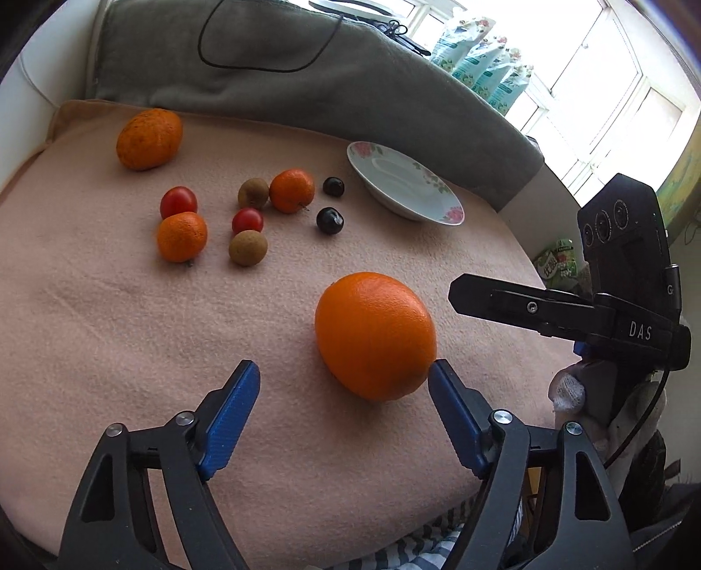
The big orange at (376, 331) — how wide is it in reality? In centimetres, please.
6.1 cm
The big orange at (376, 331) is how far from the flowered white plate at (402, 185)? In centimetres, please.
29.7 cm
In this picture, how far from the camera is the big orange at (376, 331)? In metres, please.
0.126 m
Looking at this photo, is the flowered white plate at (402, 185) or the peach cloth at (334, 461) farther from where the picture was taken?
the flowered white plate
